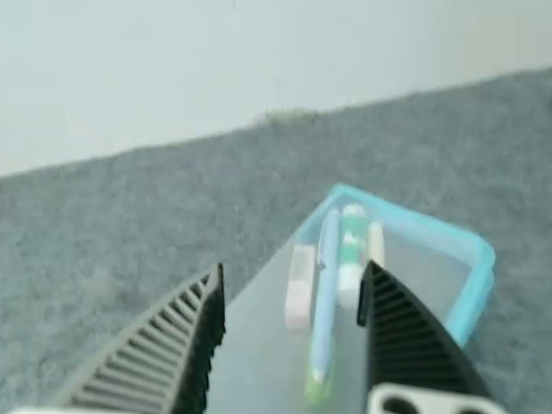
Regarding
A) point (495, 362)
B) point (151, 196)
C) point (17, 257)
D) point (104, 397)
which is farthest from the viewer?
point (151, 196)

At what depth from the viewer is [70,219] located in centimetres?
38.3

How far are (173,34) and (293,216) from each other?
8.30 inches

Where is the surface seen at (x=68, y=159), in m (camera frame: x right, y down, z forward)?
(-0.219, -0.050, 0.466)

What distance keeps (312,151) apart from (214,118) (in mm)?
118

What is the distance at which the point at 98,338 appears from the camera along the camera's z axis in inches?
11.04

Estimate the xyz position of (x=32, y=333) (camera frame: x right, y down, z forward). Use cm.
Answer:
(-16.0, 8.3, 29.1)

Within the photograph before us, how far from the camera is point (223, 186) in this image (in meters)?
0.400

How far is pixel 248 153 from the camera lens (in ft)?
1.440

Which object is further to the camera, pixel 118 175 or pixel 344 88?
pixel 344 88

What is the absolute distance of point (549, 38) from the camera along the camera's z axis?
48.6 centimetres

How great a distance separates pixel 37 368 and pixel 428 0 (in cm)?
45.6

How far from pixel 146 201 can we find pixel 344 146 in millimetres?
196

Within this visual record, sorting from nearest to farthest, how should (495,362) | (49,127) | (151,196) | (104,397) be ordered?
(104,397) < (495,362) < (151,196) < (49,127)

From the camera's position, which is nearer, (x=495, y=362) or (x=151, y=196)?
(x=495, y=362)

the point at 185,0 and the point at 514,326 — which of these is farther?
the point at 185,0

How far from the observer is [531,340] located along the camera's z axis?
0.247 meters

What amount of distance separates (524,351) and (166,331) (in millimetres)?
223

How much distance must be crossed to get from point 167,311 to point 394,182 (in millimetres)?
313

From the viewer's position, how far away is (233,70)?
1.467 ft

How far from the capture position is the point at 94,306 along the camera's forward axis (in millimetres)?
302

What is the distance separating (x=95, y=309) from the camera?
0.983 ft

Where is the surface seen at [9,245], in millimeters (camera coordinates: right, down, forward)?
(-221, 32, 365)
